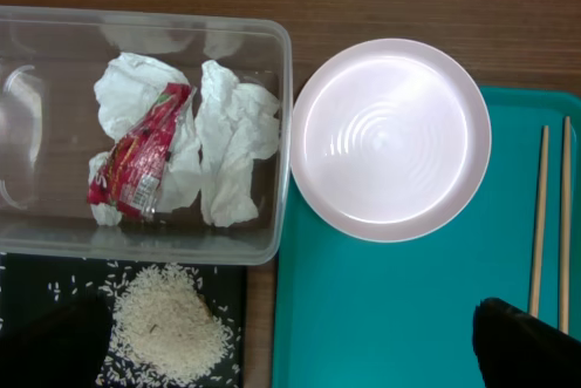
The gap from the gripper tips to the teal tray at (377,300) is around 0.310 meters.
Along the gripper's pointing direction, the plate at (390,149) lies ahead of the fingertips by 0.276 meters.
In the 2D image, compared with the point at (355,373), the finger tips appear higher.
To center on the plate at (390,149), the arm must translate right.
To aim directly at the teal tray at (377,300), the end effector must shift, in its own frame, down.
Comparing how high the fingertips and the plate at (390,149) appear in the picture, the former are lower.
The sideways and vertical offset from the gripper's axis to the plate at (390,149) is 0.094 meters right and 0.066 meters down.
